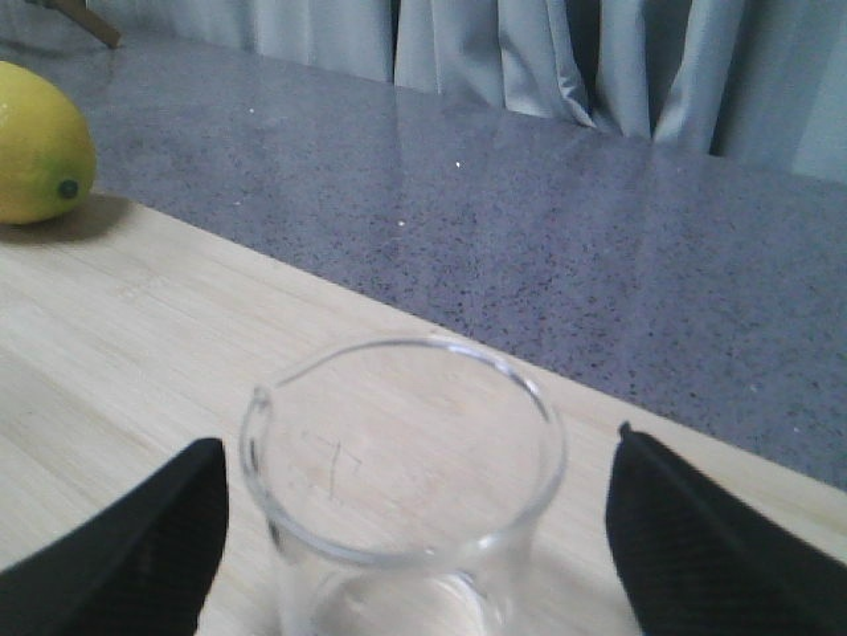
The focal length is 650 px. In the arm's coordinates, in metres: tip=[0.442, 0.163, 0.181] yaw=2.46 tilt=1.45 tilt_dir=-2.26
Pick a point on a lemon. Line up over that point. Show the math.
Lemon: pixel (48, 159)
Where the gripper would land: (428, 622)
Error right in the image ≈ -0.147 m
Error up in the image ≈ 0.168 m
Image right, in the arm's axes = (cos(yaw), sin(yaw)) = (cos(2.46), sin(2.46)) = (-0.777, 0.630)
Image up, in the arm's axes = (-sin(yaw), cos(yaw)) = (-0.630, -0.777)
Move = error right × image right + error up × image up = -0.147 × (-0.777, 0.630) + 0.168 × (-0.630, -0.777) = (0.008, -0.223) m
New position = tip + move = (0.442, 0.163) + (0.008, -0.223) = (0.450, -0.060) m
Distance to move = √(0.008² + (-0.223)²) = 0.223 m
Lined up before the move (within 0.02 m)? 0.223 ≥ 0.02, so no
